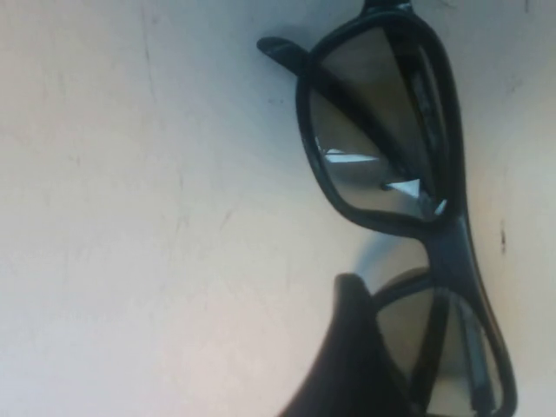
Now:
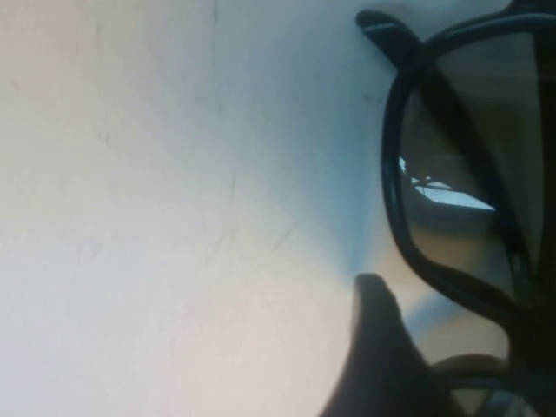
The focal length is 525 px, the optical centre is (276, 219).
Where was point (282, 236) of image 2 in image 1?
[227, 219]
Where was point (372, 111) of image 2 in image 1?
[280, 112]
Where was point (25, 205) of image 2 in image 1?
[17, 222]
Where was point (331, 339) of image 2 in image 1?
[278, 296]
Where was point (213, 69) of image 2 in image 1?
[152, 96]
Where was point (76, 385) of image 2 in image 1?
[76, 366]
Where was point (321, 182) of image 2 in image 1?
[250, 172]
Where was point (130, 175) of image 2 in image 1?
[98, 186]
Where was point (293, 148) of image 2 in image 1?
[224, 148]
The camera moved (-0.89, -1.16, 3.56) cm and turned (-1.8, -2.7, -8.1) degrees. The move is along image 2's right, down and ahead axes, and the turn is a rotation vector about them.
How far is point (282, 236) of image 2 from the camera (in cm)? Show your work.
In image 1: (227, 219)
Lens distortion: small
Corrected for the turn = (227, 219) rotated by (1.8, 2.7, 8.1) degrees = (253, 197)
Parallax in y = 197 - 236 = -39 px
Pixels from centre = 197 - 219 = -22 px
Depth = (focal length * move down - pixels from centre * move ahead) / parallax = (525 * (-1.16) - (-22) * 3.56) / (-39) = (-609 - (-78.32)) / (-39) = -530.68 / (-39) = 13.6 cm
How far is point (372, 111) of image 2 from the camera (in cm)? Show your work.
In image 1: (280, 112)
Lens distortion: small
Corrected for the turn = (280, 112) rotated by (1.8, 2.7, 8.1) degrees = (321, 98)
Parallax in x = 321 - 372 = -51 px
Pixels from centre = 321 - 276 = 45 px
Depth = (focal length * move right - pixels from centre * move ahead) / parallax = (525 * (-0.89) - 45 * 3.56) / (-51) = (-467.25 - 160.2) / (-51) = -627.45 / (-51) = 12.3 cm
